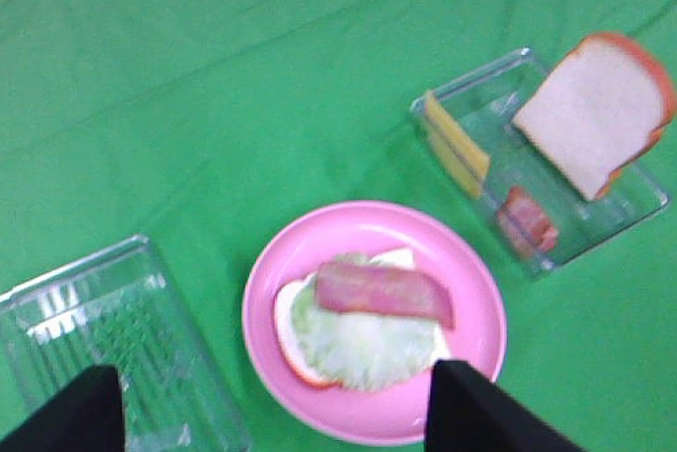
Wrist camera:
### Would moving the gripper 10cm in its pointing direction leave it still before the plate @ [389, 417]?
yes

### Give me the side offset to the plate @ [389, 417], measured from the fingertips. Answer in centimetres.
8.8cm to the right, approximately.

